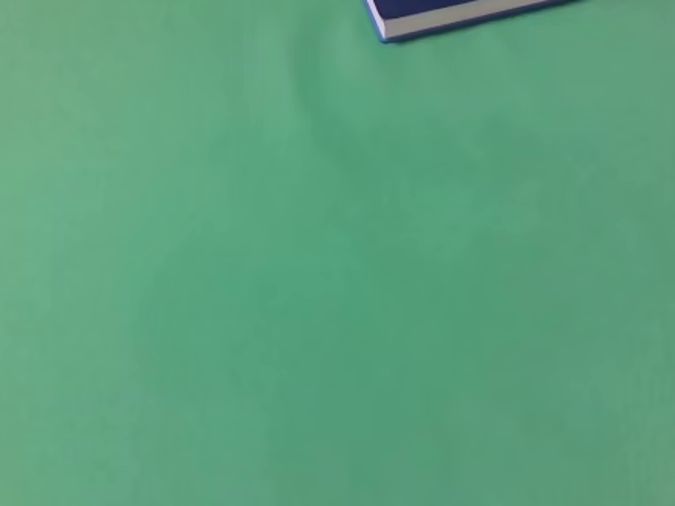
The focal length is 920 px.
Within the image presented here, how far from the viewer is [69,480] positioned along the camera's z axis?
14.24 inches

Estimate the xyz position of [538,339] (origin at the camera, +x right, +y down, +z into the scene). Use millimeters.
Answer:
(85, 36, 395)

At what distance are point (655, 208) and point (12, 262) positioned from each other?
0.963 feet

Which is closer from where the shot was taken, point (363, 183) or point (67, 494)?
point (67, 494)

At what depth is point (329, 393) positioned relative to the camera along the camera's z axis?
0.38m

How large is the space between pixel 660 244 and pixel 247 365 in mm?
192

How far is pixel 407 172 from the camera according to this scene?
44.3 centimetres

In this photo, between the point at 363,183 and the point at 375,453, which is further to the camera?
the point at 363,183

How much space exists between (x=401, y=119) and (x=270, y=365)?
0.15m

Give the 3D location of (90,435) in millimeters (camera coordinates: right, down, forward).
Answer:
(-100, 73, 372)

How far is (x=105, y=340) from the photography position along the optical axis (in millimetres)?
395

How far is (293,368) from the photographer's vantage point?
0.39 metres

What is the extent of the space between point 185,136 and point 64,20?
0.11 meters

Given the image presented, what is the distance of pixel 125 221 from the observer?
16.87 inches

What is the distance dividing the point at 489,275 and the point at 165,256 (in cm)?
14.6

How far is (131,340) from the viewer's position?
39.5cm

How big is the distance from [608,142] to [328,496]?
22.0 cm

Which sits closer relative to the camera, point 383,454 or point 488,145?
point 383,454

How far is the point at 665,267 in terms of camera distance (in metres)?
0.41

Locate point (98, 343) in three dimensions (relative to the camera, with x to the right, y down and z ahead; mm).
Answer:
(-102, 39, 394)

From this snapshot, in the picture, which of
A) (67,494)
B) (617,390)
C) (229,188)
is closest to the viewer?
(67,494)

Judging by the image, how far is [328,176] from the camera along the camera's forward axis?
442mm

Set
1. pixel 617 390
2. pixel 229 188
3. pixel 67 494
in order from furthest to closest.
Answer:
pixel 229 188 > pixel 617 390 > pixel 67 494
